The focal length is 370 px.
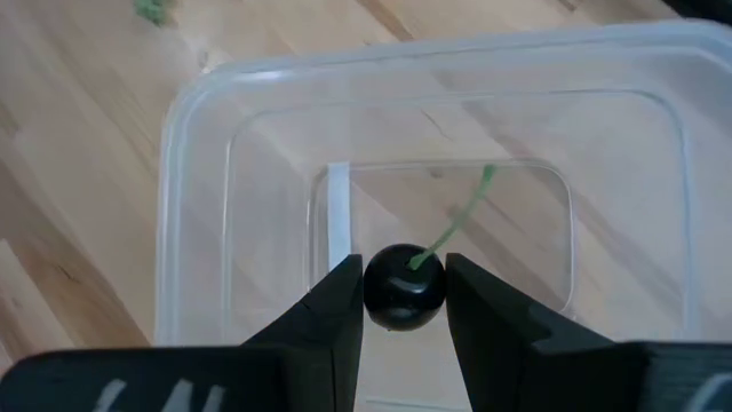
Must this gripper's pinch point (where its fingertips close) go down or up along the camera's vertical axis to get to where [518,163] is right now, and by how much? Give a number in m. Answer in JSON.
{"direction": "up", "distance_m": 0.040}

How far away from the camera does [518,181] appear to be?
18.0 centimetres

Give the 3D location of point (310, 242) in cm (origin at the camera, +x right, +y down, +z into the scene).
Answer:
(-3.4, 1.8, 20.0)

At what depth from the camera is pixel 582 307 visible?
0.17 metres

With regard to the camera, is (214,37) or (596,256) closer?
(596,256)

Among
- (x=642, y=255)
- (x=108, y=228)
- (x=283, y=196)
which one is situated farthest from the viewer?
(x=108, y=228)

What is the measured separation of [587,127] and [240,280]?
19.4cm

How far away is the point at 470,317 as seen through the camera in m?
0.08

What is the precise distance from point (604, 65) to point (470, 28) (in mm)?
65

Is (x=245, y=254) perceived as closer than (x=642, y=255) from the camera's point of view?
No

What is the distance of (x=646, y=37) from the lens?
6.55 inches

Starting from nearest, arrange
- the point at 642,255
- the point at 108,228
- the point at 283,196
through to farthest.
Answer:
1. the point at 642,255
2. the point at 283,196
3. the point at 108,228

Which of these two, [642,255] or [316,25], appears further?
[316,25]

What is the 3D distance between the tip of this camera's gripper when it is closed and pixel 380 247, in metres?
0.08

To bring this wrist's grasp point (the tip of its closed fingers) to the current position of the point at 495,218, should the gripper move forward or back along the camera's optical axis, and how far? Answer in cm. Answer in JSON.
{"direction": "forward", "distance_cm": 7.2}

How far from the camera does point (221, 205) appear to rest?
21.1 cm

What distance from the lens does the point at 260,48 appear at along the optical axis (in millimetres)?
211

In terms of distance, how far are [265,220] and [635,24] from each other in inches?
8.10

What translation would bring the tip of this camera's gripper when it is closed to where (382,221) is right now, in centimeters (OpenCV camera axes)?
(-0.6, -1.1, 8.3)

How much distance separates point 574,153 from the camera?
0.17 metres

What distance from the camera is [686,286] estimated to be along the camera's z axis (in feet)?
0.54

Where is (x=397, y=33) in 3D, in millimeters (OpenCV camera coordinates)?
(13, -91, 195)

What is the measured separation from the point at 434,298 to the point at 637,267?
4.86 inches

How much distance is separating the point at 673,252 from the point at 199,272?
0.791 ft

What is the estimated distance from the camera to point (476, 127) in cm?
18.5

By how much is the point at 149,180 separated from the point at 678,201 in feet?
0.91

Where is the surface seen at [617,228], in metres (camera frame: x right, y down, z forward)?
(0.113, 0.010, 0.171)
